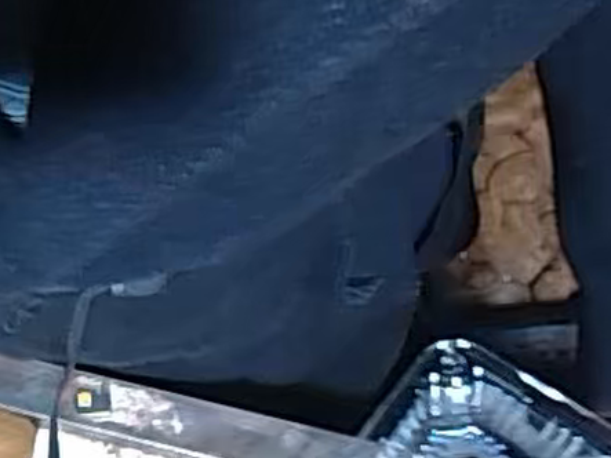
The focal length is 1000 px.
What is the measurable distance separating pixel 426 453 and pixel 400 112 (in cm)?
26.1

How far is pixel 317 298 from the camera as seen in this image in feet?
1.664

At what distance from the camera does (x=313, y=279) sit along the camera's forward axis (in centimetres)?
49.3

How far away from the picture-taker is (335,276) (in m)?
0.506

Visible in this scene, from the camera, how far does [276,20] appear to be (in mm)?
207

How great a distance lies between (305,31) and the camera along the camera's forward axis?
211 millimetres

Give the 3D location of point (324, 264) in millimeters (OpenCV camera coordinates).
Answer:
(8, 17, 493)

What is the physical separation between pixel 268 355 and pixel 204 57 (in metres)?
0.347

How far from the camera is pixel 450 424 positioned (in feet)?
1.608

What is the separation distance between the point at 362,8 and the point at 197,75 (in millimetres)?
35

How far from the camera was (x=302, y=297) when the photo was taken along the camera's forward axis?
0.497 m

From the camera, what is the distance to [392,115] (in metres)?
0.275

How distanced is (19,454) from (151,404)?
0.238 ft

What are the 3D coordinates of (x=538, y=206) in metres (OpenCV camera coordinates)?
(0.299, -0.027, 1.397)

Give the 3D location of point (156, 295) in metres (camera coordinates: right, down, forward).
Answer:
(-0.062, 0.028, 0.417)

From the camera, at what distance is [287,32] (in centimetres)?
21.0
